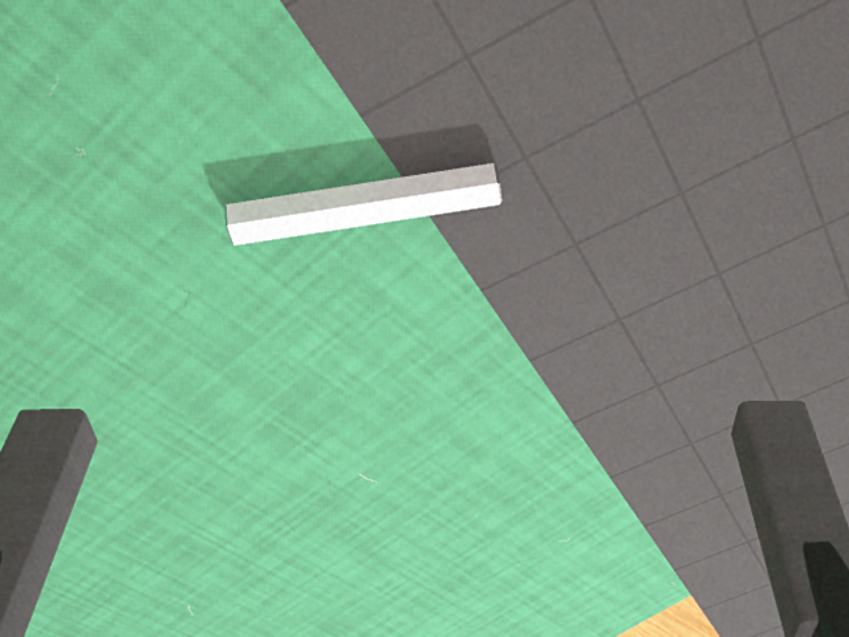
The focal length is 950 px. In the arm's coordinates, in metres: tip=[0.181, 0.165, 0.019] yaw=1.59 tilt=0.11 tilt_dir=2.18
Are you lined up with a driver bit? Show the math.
Driver bit: pixel (362, 203)
Going straight down, the gripper lands at: (400, 211)
Error right in the image ≈ -0.007 m
Error up in the image ≈ 0.003 m
Image right, in the arm's axes = (cos(yaw), sin(yaw)) = (cos(1.59), sin(1.59)) = (-0.019, 1.000)
Image up, in the arm's axes = (-sin(yaw), cos(yaw)) = (-1.000, -0.019)
Move = error right × image right + error up × image up = -0.007 × (-0.019, 1.000) + 0.003 × (-1.000, -0.019) = (-0.003, -0.007) m
Target = tip + move = (0.181, 0.165) + (-0.003, -0.007) = (0.178, 0.158) m
Distance to move = √((-0.003)² + (-0.007)²) = 0.008 m
Lined up (within 0.02 m)? 0.008 < 0.02, so yes
